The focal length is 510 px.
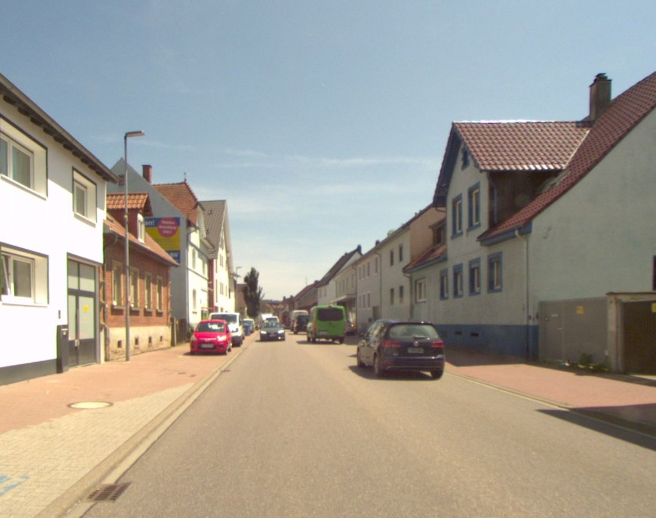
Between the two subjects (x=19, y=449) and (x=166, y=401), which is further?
(x=166, y=401)

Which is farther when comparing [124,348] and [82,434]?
[124,348]

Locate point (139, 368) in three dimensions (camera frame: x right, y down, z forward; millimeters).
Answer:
(-6388, 3634, 16014)

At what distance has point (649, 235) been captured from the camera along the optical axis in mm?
17664

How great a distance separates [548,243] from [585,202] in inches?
68.1

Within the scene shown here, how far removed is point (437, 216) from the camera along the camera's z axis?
3210 centimetres

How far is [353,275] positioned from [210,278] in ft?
57.4

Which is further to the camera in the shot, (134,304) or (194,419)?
(134,304)

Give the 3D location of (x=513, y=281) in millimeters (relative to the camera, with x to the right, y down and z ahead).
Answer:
(6242, 881, 18477)

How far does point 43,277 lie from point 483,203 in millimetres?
16173

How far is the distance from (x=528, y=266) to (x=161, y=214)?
23.2 meters

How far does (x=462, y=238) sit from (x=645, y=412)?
1471 centimetres

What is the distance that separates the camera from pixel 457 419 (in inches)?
335

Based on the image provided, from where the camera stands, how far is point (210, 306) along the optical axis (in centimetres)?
4102

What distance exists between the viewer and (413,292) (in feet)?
102

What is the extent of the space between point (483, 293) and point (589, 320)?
634 cm

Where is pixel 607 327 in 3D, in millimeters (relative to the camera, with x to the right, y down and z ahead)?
(7022, 1853, 13755)

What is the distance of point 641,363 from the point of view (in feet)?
41.0

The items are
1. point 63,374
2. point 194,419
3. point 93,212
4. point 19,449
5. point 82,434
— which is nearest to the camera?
point 19,449

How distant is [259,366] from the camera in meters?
17.3

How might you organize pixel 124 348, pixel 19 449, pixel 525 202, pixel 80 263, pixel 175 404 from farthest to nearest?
1. pixel 525 202
2. pixel 124 348
3. pixel 80 263
4. pixel 175 404
5. pixel 19 449

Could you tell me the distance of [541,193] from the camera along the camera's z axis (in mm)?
20494

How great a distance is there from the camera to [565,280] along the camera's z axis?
56.4 ft
